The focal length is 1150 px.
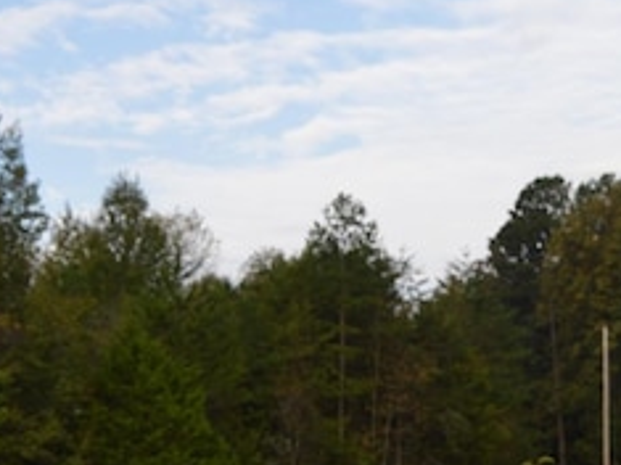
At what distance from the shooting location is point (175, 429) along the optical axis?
32.1 metres

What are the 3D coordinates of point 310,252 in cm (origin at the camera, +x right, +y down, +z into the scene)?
(1, 70, 3888)

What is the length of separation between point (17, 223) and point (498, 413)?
58.0ft

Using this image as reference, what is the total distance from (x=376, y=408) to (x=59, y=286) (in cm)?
1154

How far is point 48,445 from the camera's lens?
31.3m

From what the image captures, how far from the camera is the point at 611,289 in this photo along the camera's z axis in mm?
44816

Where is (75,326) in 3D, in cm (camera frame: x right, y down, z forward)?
(-680, 275, 3346)

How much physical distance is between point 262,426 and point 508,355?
449 inches

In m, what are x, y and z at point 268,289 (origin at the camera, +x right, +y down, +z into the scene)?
(-1.43, 1.97, 39.19)

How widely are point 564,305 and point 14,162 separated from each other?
76.4ft

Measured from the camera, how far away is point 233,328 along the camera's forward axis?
36.8m

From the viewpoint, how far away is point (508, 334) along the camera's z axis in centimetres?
4416

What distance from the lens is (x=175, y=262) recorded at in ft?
144

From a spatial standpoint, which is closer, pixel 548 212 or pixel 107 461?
pixel 107 461

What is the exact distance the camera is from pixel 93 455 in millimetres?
31719

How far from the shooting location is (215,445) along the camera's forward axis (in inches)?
1312

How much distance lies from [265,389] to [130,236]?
908cm

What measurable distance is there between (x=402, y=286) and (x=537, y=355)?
36.0 feet

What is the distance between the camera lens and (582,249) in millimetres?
47277
